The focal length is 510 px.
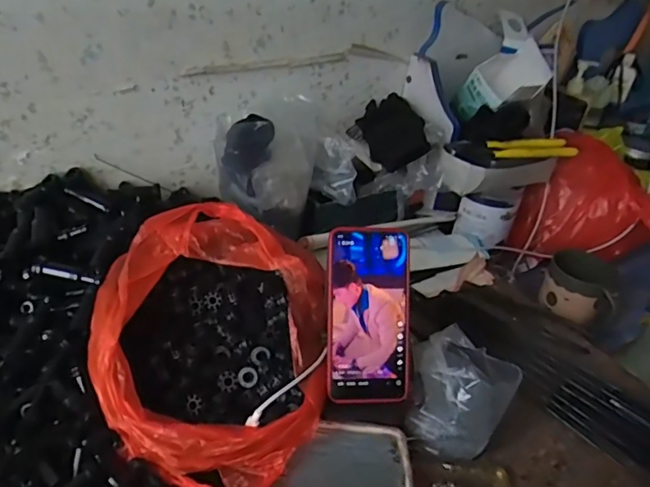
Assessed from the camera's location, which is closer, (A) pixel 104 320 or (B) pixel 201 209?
(A) pixel 104 320

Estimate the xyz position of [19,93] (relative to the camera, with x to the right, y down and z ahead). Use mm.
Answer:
(-352, -172, 575)

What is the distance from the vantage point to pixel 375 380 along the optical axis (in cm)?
48.2

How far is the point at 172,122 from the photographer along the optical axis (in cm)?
69.0

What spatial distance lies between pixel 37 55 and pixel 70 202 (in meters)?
0.17

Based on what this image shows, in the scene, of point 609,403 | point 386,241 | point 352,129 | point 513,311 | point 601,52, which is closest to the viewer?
point 386,241

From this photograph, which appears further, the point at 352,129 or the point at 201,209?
the point at 352,129

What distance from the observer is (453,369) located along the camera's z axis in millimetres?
497

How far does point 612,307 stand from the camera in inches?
27.75

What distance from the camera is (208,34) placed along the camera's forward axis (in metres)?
0.65

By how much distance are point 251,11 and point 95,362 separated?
0.48 meters

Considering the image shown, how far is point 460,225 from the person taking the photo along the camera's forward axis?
0.85 meters

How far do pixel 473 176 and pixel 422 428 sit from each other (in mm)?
393

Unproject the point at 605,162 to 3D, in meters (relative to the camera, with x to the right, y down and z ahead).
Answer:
(0.436, -0.126, 0.812)

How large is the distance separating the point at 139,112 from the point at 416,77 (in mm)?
445

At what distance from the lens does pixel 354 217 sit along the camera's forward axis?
835 millimetres

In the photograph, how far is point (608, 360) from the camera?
644 mm

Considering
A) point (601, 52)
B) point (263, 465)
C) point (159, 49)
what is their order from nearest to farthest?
point (263, 465), point (159, 49), point (601, 52)

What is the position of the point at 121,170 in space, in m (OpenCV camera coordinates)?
(-0.275, -0.099, 0.680)

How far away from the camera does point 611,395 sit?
576 millimetres

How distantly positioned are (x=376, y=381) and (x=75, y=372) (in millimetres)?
280

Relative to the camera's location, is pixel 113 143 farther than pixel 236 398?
Yes

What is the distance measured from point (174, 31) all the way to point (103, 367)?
0.42 metres
